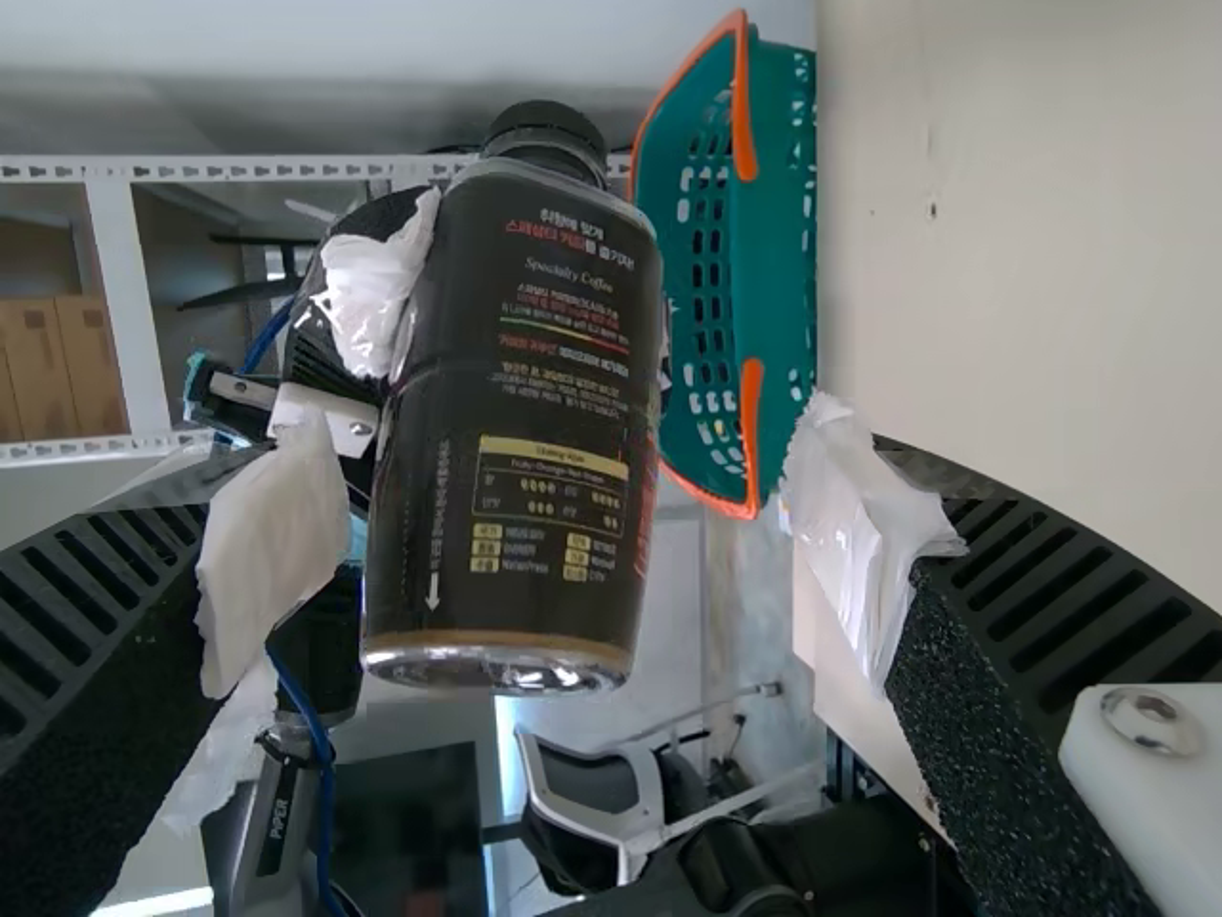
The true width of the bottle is 0.064 meters.
